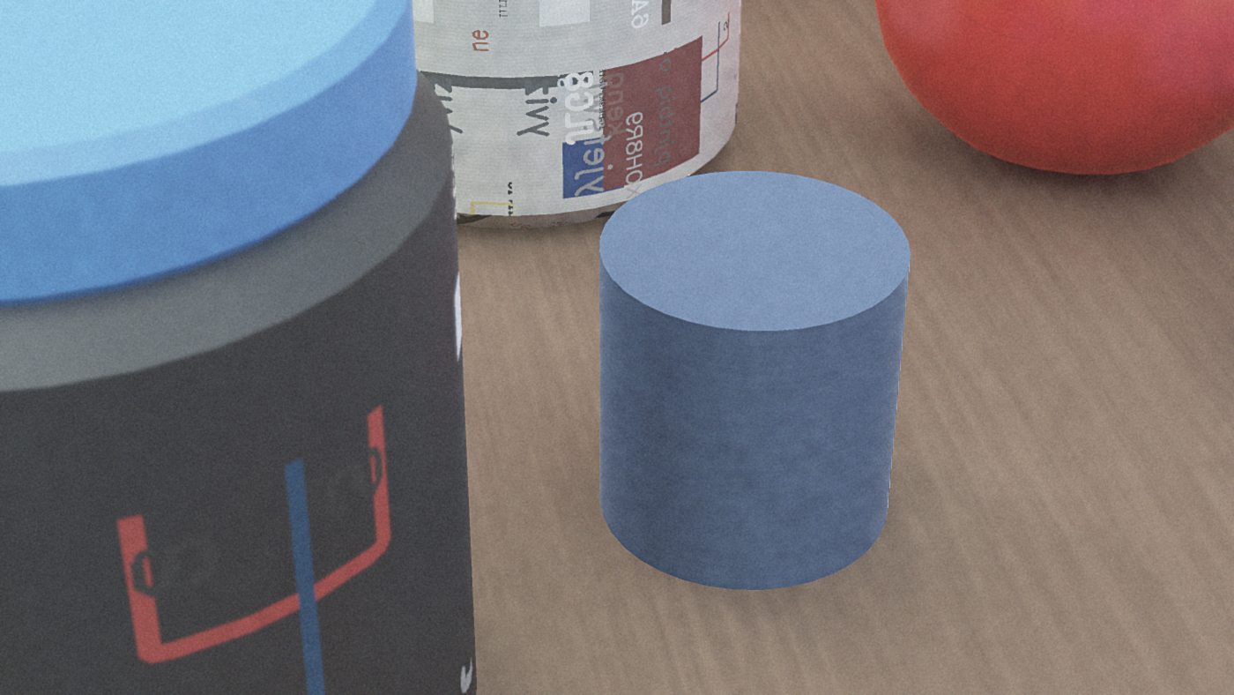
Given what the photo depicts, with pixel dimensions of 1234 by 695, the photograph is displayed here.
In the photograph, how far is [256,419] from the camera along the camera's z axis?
0.199 metres

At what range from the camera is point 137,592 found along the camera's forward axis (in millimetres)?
202

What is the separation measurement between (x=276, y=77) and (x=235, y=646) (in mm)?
56

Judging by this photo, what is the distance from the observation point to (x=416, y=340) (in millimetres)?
215

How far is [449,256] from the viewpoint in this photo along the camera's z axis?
0.222 meters

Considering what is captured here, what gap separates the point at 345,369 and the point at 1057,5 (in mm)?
177

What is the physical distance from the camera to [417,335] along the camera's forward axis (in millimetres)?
215

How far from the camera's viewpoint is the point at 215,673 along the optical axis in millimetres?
211

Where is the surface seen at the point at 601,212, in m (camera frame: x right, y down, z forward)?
(-0.003, -0.023, 0.368)

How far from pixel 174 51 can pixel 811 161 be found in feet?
0.677

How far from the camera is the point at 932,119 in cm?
40.2

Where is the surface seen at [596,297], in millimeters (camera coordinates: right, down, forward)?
(-3, -8, 351)

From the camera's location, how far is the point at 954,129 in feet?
1.230

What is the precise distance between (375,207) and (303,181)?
1.2 centimetres

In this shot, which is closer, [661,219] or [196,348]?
[196,348]

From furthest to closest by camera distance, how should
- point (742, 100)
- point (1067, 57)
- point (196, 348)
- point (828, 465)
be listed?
point (742, 100) → point (1067, 57) → point (828, 465) → point (196, 348)

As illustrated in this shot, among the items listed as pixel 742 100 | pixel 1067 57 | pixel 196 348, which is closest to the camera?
pixel 196 348

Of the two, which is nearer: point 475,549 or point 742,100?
point 475,549

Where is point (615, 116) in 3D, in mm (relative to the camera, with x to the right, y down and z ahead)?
(0, -38, 355)

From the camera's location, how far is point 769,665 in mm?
278

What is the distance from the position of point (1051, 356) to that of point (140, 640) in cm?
17.5

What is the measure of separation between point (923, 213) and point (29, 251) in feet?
0.708
